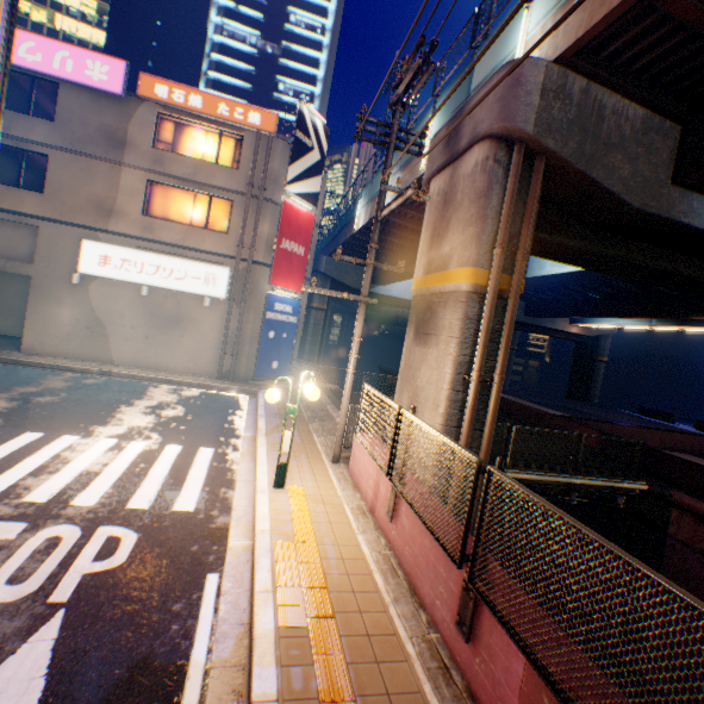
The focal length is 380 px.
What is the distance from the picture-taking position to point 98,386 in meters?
13.7

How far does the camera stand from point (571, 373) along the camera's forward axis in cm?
4323

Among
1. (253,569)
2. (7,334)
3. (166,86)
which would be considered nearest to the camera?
(253,569)

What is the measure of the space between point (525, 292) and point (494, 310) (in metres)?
28.4

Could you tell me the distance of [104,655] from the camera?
379cm

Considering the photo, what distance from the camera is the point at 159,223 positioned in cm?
1694

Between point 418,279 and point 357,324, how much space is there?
245cm

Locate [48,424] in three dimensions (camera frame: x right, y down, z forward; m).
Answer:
(-7.44, 1.77, 9.34)

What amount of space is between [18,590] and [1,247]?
17452mm

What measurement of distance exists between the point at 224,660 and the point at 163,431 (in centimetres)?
741

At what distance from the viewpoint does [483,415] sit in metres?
8.59

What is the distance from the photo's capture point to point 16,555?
4887 mm

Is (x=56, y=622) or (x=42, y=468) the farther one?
(x=42, y=468)

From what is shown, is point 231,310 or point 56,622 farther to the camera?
point 231,310

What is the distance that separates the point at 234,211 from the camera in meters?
17.6

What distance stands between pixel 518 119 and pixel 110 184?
16.6 m

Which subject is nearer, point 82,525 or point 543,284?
point 82,525

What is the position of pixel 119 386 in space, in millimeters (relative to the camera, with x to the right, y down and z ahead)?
(-8664, 1272, 14204)

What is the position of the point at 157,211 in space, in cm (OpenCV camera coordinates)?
(-897, -650, 1739)

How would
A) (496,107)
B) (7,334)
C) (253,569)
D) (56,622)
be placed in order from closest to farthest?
1. (56,622)
2. (253,569)
3. (496,107)
4. (7,334)

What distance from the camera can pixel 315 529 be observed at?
20.9ft

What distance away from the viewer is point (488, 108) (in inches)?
314

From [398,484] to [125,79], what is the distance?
19.8m
